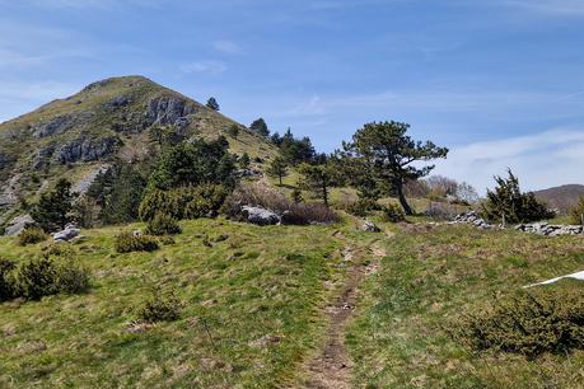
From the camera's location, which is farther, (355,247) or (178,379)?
(355,247)

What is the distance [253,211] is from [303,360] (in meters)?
36.4

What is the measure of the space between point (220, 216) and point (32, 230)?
1768 centimetres

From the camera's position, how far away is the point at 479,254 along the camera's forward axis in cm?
2431

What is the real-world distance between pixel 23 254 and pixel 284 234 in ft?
70.1

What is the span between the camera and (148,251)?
36.8 m

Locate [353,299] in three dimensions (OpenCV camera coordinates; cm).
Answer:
(307, 527, 2320)

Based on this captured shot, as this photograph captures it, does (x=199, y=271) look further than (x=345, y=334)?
Yes

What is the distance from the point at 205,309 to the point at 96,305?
675cm

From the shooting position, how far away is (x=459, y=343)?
44.8ft

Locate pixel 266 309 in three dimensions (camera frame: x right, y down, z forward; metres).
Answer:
(-1.14, 5.27, 21.32)

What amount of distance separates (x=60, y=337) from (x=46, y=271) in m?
9.17

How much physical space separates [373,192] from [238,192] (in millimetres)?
20313

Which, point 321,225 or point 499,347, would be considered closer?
point 499,347

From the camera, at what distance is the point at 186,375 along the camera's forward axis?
14881 mm

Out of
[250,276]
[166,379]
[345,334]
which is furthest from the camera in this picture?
[250,276]

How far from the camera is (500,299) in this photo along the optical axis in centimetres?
1707

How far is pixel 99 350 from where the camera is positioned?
18831 millimetres

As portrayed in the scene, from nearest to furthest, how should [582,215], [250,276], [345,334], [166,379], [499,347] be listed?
[499,347] → [166,379] → [345,334] → [250,276] → [582,215]

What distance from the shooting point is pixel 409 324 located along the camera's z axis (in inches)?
672

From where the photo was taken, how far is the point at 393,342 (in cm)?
1553

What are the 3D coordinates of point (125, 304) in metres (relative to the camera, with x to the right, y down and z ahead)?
(-8.70, 5.78, 24.75)

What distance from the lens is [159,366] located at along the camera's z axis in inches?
634
